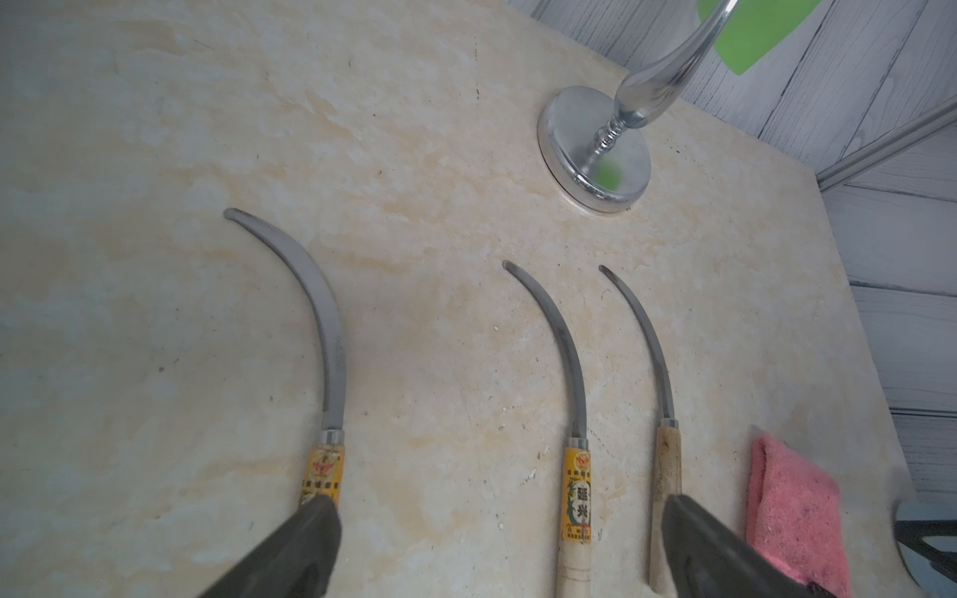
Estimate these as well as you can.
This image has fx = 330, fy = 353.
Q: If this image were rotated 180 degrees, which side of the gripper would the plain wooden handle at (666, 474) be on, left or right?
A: left
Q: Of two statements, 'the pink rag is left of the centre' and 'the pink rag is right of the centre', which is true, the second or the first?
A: the second
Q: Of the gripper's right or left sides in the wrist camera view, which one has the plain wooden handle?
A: right
